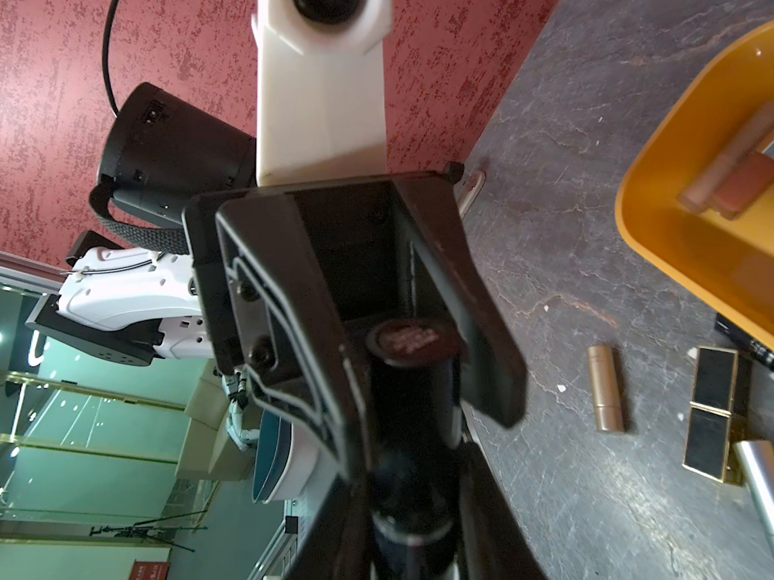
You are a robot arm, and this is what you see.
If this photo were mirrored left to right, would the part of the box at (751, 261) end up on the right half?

no

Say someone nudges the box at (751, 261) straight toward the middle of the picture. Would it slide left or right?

left

